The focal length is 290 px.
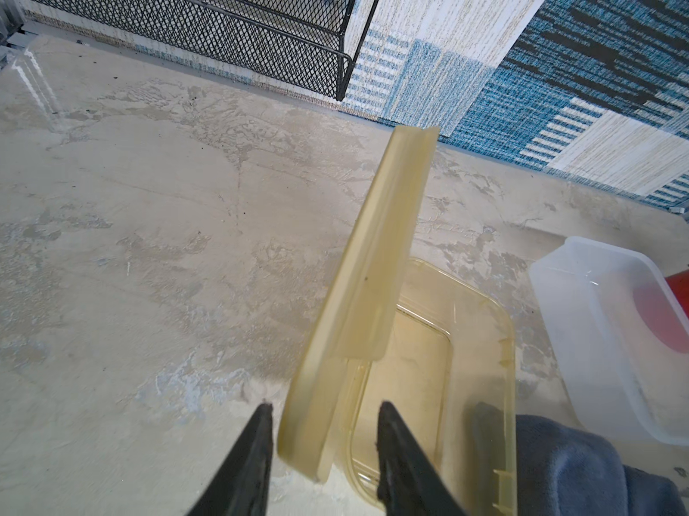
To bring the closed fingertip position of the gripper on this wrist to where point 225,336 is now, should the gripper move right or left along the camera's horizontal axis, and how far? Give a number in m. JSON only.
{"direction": "left", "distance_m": 0.094}

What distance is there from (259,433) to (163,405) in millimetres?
172

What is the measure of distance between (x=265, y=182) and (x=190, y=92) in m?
0.16

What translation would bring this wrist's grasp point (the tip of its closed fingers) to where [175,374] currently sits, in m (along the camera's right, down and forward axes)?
(-0.122, 0.034, 0.116)

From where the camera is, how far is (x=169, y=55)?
366 mm

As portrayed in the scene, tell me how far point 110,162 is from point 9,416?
20.9 cm

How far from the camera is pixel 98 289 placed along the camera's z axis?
219mm

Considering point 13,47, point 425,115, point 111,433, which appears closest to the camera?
point 111,433

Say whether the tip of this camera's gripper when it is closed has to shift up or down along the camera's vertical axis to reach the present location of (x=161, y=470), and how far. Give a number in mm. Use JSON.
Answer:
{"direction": "down", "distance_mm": 83}

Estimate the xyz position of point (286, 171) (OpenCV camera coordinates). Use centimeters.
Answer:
(-7.0, -9.7, 33.9)

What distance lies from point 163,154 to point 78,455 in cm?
25.2

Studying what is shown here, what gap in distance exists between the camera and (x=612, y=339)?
0.995 feet

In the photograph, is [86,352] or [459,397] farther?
[459,397]

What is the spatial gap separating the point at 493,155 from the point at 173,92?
0.51 metres

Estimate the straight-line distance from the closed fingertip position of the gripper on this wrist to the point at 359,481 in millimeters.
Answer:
161

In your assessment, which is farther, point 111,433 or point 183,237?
point 183,237

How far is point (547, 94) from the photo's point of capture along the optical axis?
0.45m

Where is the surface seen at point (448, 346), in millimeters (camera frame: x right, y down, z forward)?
(104, 84, 302)

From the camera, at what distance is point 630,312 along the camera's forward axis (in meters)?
0.42

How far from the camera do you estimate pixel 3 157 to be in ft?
0.78

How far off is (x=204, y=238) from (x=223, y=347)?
0.10 metres

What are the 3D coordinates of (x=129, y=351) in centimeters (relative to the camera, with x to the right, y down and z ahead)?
(-16.1, 6.6, 20.8)

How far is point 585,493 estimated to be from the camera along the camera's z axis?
20.4cm

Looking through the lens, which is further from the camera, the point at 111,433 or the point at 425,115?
the point at 425,115

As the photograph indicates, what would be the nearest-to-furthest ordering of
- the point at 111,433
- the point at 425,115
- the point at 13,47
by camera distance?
the point at 111,433 < the point at 13,47 < the point at 425,115

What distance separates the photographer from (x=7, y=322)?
191 millimetres

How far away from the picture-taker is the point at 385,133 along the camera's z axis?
17.05 inches
